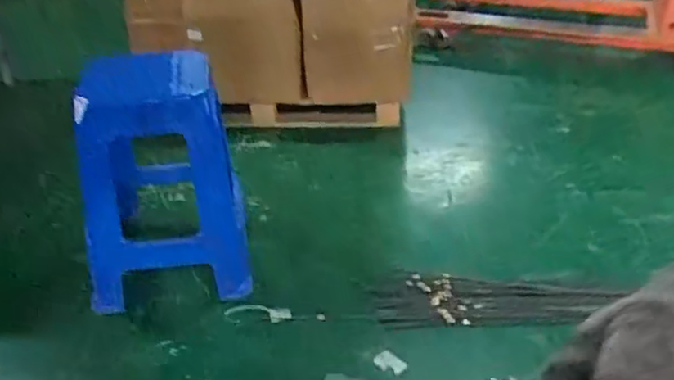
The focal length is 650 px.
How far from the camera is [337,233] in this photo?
6.535 feet

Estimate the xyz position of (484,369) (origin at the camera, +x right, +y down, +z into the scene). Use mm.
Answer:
(332, 404, 1460)

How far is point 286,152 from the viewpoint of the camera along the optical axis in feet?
7.477

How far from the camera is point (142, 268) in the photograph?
1.595m

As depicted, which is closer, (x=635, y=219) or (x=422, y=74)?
(x=635, y=219)

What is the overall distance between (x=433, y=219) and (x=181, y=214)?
807 millimetres

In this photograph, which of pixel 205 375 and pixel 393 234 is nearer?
pixel 205 375

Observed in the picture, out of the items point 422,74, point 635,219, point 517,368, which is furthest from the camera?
point 422,74

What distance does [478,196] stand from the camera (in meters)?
2.117

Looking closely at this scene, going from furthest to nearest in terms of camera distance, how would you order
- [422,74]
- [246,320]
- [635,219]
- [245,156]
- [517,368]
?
[422,74] → [245,156] → [635,219] → [246,320] → [517,368]

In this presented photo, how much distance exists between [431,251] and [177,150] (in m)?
0.849

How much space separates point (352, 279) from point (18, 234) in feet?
2.937

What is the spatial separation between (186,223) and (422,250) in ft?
2.507

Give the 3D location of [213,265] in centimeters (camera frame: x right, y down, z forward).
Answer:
(-32.6, 20.0, 172.0)

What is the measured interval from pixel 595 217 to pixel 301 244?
87.8 centimetres

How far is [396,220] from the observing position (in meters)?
2.061

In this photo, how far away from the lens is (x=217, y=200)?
168.5 centimetres

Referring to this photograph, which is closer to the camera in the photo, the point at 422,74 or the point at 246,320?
the point at 246,320

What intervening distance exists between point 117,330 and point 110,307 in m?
0.059

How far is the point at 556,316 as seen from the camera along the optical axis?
1.581 m

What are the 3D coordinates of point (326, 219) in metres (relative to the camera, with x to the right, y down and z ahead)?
(-0.032, 0.092, 2.003)

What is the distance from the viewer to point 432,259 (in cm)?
208.1

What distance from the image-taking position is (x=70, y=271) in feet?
5.522
